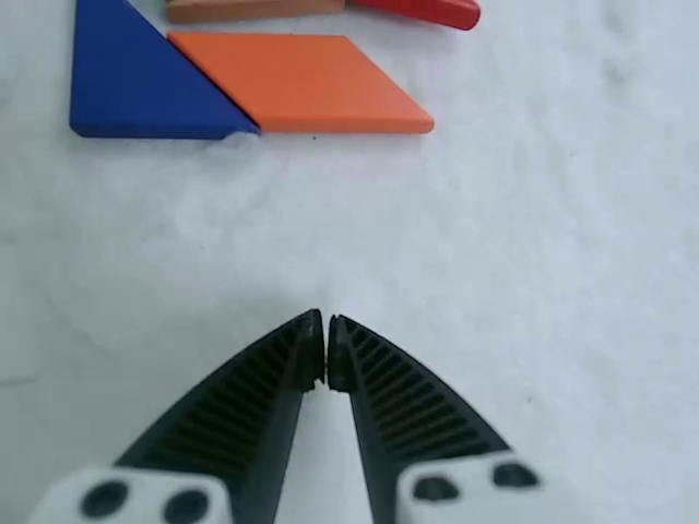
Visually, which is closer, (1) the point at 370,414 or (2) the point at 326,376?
(1) the point at 370,414

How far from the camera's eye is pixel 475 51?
0.470 ft

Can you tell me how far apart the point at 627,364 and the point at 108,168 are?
0.498 feet

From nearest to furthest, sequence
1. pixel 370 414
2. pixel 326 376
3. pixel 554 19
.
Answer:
pixel 370 414
pixel 326 376
pixel 554 19

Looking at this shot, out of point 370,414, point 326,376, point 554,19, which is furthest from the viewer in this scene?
point 554,19

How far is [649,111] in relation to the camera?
0.145m

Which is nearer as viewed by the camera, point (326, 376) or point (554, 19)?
point (326, 376)

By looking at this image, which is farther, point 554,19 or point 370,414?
point 554,19

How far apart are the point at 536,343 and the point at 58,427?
12.8cm

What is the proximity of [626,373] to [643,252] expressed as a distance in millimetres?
35

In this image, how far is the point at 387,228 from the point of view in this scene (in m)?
0.137

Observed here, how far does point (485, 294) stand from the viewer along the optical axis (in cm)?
13.7

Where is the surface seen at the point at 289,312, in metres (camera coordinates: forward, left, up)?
(0.133, 0.019, -0.014)

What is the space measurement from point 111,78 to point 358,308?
89 mm

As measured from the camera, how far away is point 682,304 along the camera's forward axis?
140 mm

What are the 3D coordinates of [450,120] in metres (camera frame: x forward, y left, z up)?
(0.141, -0.026, 0.040)

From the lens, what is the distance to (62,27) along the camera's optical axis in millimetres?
136

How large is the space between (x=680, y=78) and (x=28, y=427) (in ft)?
0.675

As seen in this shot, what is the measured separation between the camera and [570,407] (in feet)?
0.443

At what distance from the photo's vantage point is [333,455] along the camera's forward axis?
131 millimetres

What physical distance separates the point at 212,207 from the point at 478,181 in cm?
7.4

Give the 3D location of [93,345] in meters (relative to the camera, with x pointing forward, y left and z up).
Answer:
(0.129, 0.070, -0.022)

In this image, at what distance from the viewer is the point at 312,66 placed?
0.132 meters
